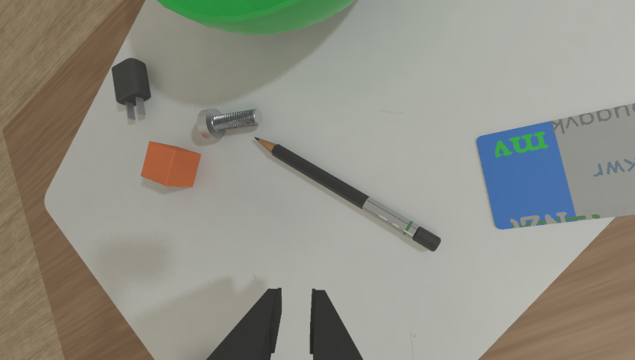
Is the bolt seen at (219, 123) further back in the scene than the spot at (412, 41)?
1) Yes
2) No
1)
From the camera's point of view, is the cube seen at (170, 165) or the card seen at (561, 169) farther away?
1) the cube
2) the card
1)
Check: the charger seen at (131, 85) nearer than 53 cm to camera?
1) No
2) Yes
2)
If I'm looking through this camera, how far away is the spot at (538, 8)?
1) 3.0 cm
2) 16.4 cm
3) 9.3 cm
4) 5.3 cm
2)
Tell me whether the spot at (296, 275) is closer to the camera than the spot at (455, 286).
1) No
2) Yes
1)
Estimate how far from the lens the pencil seen at (354, 196) is.
1) 18.6 cm
2) 7.9 cm
3) 12.1 cm
4) 5.2 cm
1)
How far into the scene is the spot at (594, 185), counting from the camera?
1) 15.1 cm
2) 24.6 cm
1)
